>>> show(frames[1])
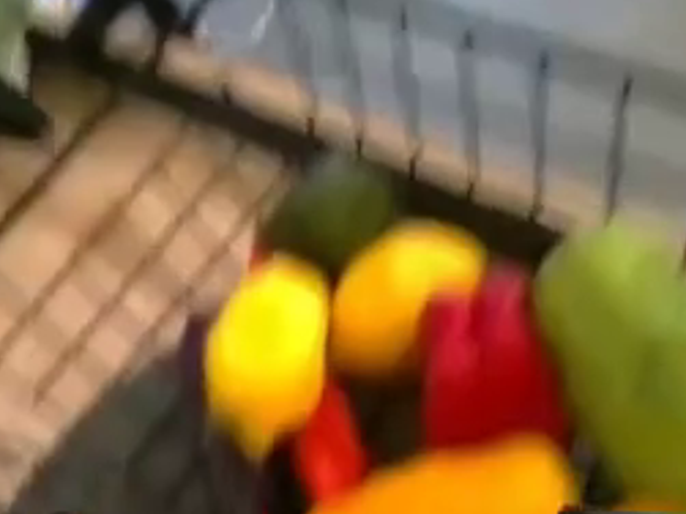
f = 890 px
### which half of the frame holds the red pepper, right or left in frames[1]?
right

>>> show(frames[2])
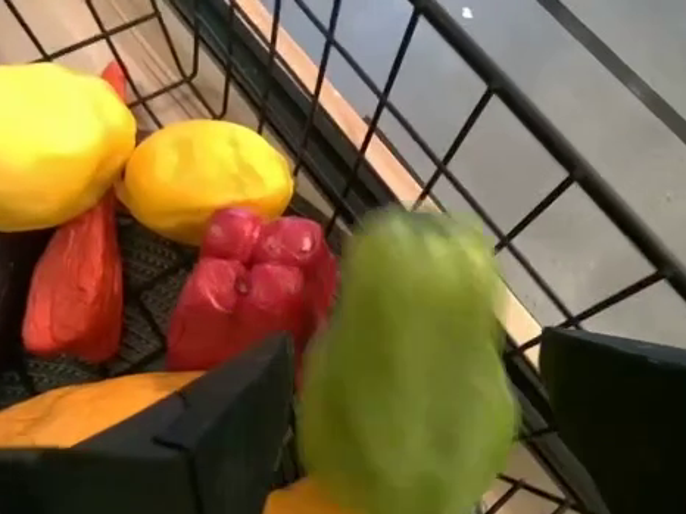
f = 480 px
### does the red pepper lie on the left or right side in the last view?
left

